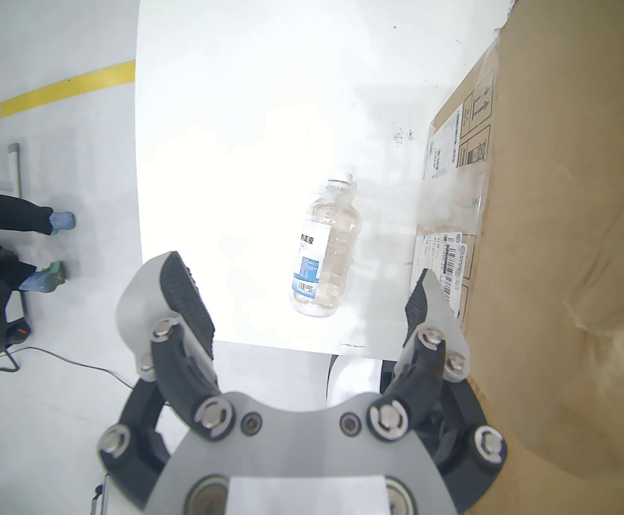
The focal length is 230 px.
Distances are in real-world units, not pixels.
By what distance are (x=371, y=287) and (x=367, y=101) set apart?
0.823 feet

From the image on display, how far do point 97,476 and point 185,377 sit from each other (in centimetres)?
234.5

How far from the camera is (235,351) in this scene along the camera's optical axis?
1075mm

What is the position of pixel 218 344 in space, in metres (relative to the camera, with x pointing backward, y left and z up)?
(-1.085, 0.400, -0.397)

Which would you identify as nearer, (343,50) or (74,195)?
(343,50)

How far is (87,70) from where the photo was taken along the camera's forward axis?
100.2cm

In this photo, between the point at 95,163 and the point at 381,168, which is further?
the point at 95,163

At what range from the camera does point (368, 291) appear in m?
0.335

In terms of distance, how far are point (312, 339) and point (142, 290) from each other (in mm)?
303

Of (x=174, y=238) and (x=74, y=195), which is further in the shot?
(x=74, y=195)

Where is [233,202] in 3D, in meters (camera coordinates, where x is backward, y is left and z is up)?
(-0.350, 0.104, 0.087)

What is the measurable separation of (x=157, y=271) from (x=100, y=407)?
6.053ft

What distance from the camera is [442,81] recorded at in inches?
11.00

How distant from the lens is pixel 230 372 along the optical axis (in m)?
1.096

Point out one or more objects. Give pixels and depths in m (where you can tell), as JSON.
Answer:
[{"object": "white table", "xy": [218, 146], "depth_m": 0.341}, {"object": "clear bottle", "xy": [324, 248]}]

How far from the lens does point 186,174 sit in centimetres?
35.6

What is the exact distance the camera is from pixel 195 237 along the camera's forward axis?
370 millimetres

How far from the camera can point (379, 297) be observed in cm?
33.4
